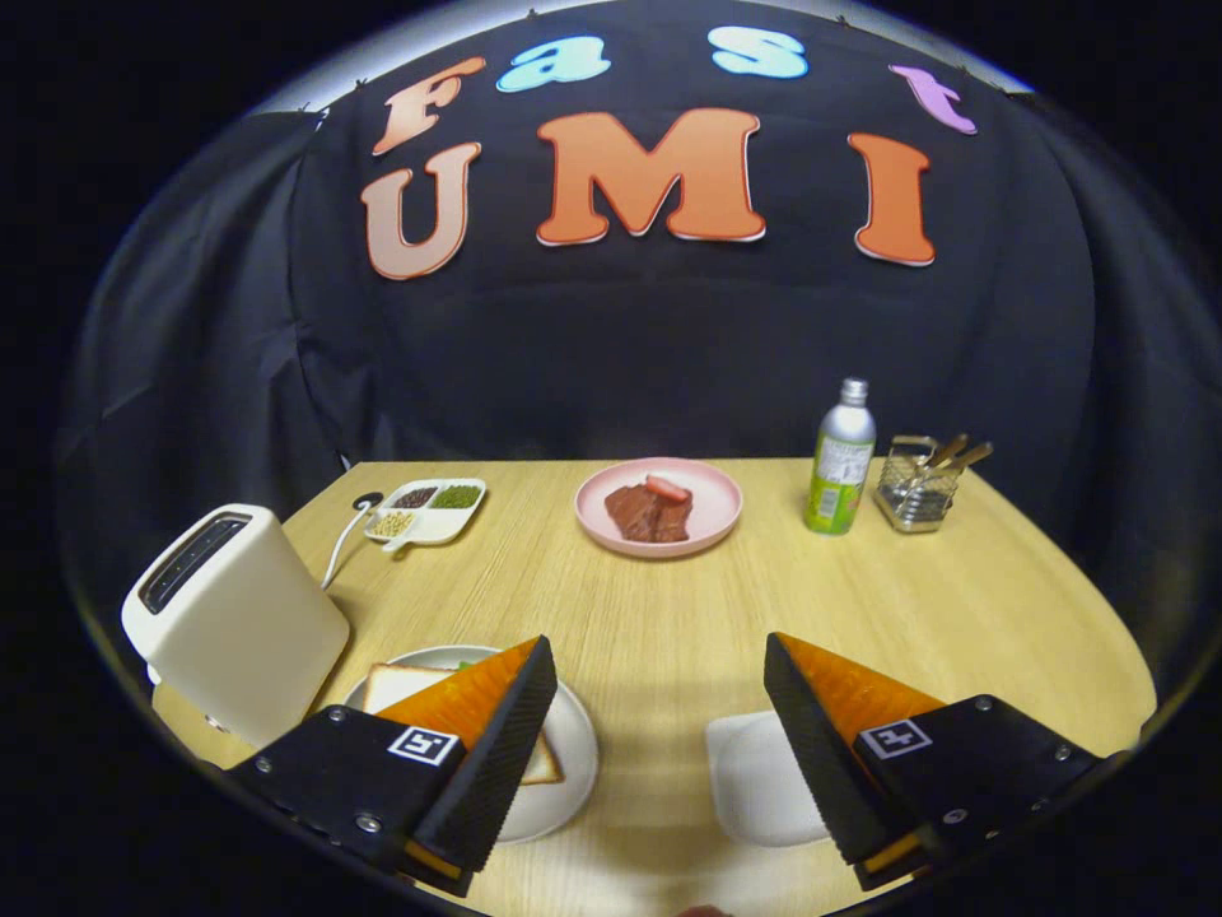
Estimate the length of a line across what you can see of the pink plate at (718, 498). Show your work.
Physical size ≈ 20.7 cm
Opposite edges: (575, 507), (741, 507)
Apparent size = 741 - 575 = 166 px
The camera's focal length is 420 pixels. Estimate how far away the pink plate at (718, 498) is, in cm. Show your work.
Depth = focal length · physical size / apparent size = 420 · 20.7 / 166 = 52.4 cm
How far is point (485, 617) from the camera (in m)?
0.35
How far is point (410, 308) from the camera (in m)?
0.67
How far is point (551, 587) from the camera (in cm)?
39.8
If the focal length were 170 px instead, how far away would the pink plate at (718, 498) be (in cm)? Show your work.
Depth = focal length · physical size / apparent size = 170 · 20.7 / 166 = 21.2 cm
